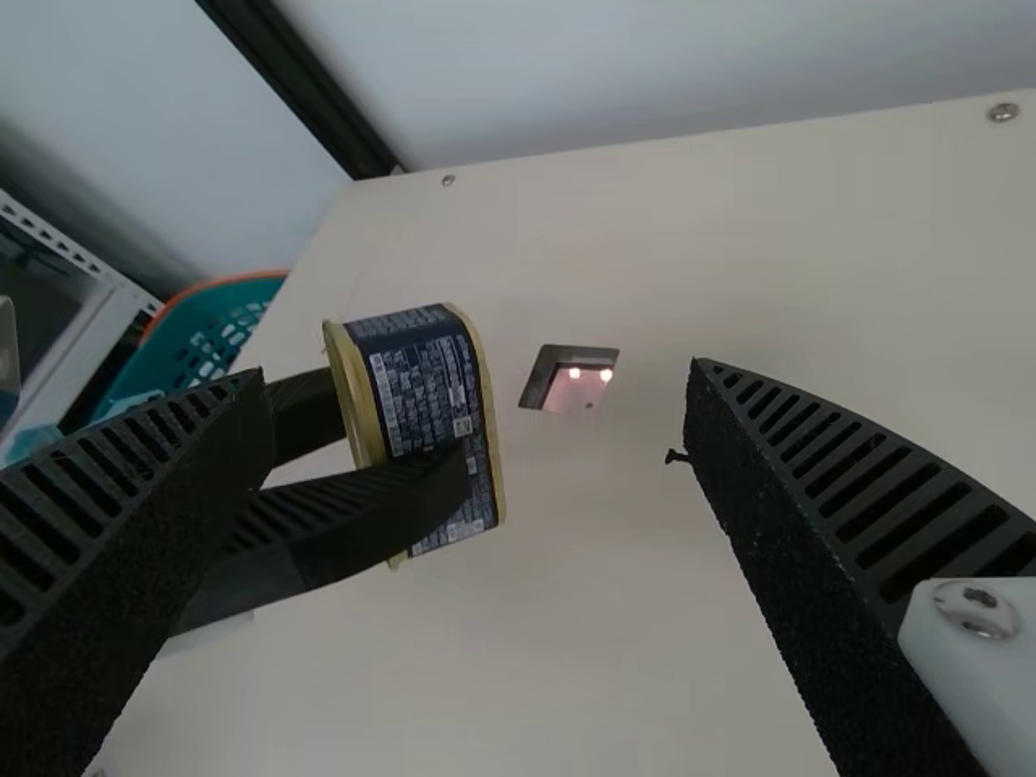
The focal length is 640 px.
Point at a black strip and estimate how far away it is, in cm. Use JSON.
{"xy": [256, 28], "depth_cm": 57.6}
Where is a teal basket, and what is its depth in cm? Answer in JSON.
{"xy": [196, 340], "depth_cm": 90.2}
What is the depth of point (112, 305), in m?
1.214
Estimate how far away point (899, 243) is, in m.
0.359
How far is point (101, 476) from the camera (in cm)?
8.3
